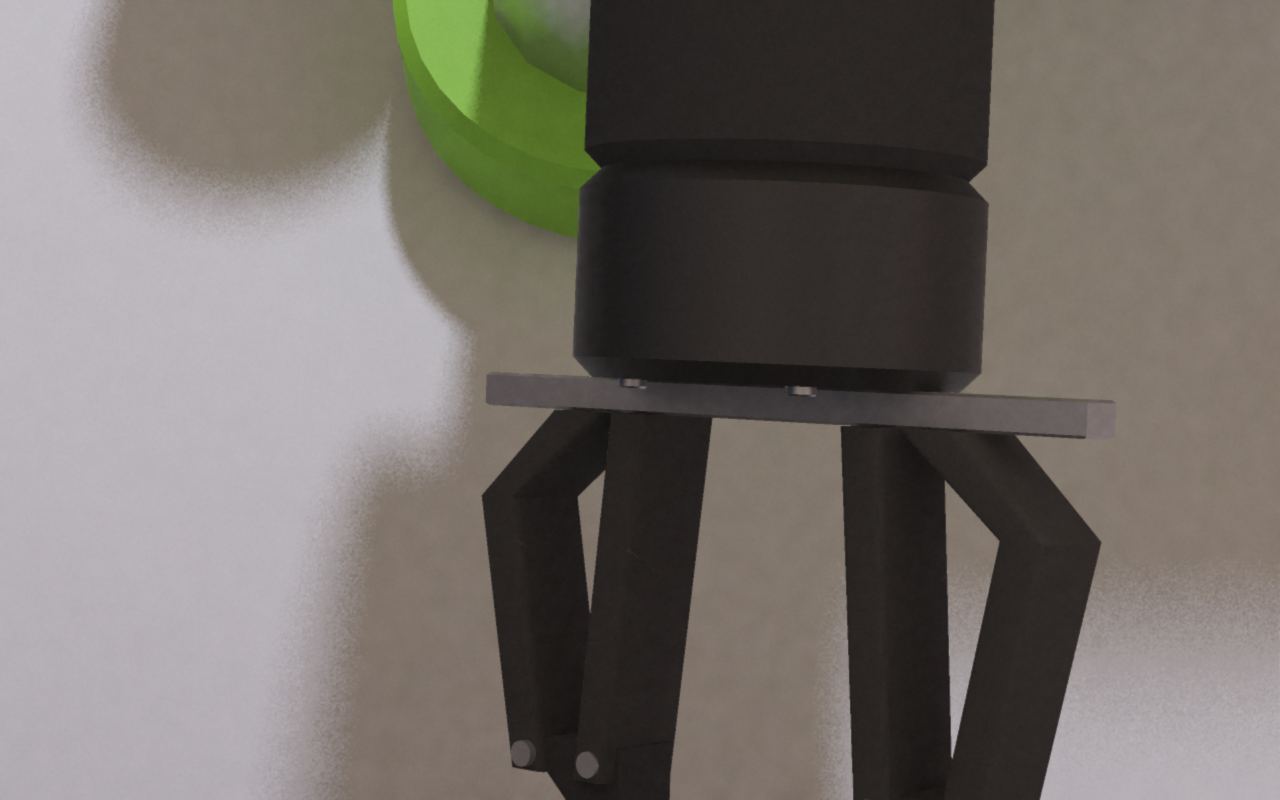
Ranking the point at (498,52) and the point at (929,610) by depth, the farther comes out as the point at (498,52).
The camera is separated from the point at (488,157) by 0.663 meters.
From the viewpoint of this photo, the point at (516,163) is 0.660 meters away.
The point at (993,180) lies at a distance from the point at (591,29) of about 0.310 meters.
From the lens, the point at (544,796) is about 0.616 meters away.
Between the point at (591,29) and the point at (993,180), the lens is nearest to the point at (591,29).
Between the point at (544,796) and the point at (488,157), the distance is 0.173 meters.
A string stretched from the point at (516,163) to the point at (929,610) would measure 0.296 meters.
